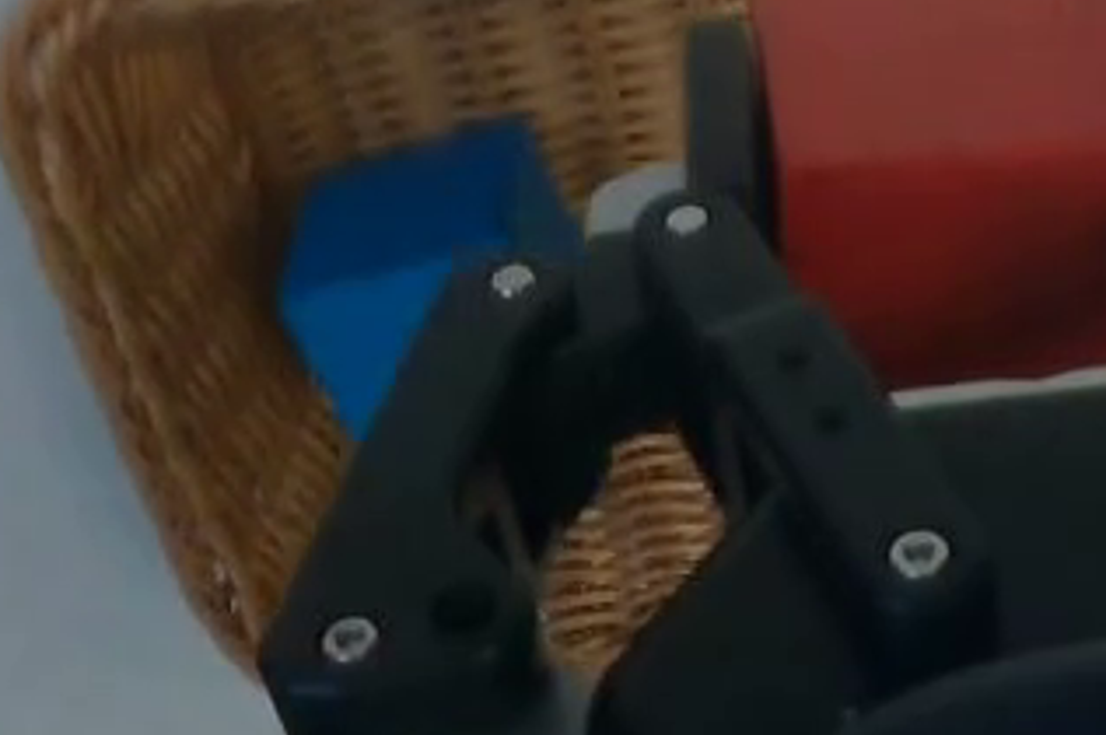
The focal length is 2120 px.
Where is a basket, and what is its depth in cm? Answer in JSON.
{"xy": [113, 229], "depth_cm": 41.6}
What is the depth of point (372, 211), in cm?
43.6
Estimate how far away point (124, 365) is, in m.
0.428
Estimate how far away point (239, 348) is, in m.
0.460
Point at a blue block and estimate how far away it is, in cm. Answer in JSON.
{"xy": [407, 278], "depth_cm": 41.2}
